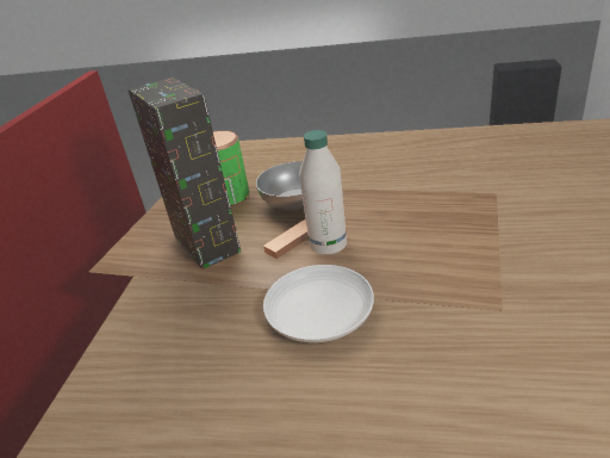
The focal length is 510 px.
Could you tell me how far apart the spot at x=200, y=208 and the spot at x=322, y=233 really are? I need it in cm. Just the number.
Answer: 16.7
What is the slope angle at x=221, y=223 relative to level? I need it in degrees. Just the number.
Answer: 90
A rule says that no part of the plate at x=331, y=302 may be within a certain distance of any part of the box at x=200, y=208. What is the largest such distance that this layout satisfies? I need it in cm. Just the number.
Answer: 11.2
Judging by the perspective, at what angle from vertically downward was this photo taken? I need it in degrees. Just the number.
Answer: 57
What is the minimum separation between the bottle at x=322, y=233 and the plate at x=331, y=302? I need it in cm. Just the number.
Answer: 4.7
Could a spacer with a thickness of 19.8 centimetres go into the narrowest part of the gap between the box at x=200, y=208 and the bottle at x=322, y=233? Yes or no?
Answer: No.
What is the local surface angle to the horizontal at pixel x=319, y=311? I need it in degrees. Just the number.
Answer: 0
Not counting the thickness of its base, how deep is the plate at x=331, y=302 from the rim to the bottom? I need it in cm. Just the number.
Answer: 1.5
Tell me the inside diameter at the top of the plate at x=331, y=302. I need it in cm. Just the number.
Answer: 13.0
